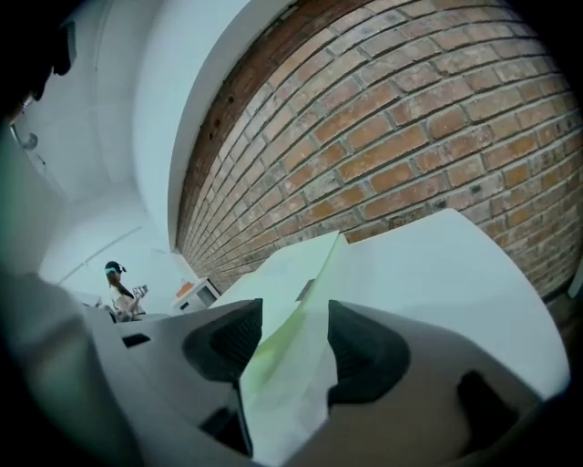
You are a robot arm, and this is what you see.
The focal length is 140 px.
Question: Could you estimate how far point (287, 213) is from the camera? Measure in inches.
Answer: 19.3 inches

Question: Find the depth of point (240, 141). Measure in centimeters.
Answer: 43.9 centimeters

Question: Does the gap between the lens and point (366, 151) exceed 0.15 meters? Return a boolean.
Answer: true

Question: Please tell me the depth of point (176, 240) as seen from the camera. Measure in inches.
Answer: 66.6 inches

